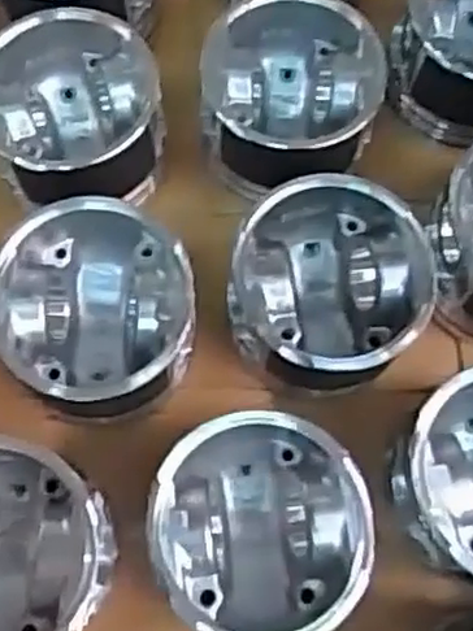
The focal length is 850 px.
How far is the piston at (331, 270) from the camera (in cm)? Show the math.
Edge pixels: (331, 173), (331, 391)
Physical size ≈ 13.1 cm
Size in pixels = 391 − 173 = 218 px
Distance = focal length × physical size / size in pixels = 850 × 13.1 / 218 = 51.1 cm
